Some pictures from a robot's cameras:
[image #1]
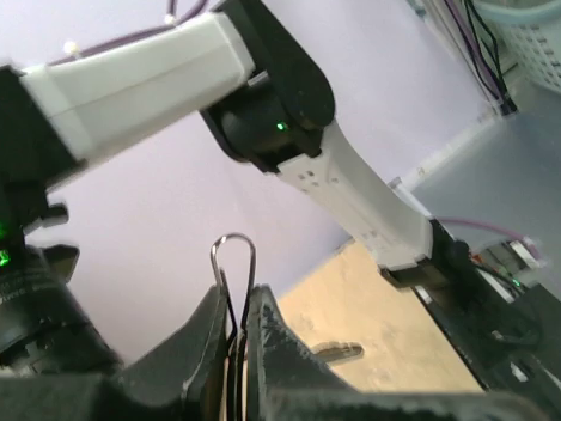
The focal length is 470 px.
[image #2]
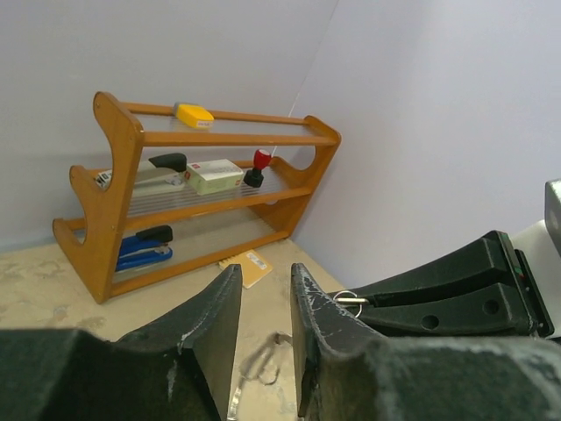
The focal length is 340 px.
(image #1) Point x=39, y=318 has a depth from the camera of 0.182 meters.
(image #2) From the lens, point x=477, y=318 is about 0.174 meters away.
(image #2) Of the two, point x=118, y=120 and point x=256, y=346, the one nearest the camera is point x=118, y=120.
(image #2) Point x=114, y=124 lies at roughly 0.413 meters from the camera.
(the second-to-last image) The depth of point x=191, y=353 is 0.089 meters.
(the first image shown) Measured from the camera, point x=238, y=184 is 0.793 meters away.
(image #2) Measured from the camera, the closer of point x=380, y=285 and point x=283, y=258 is point x=380, y=285.
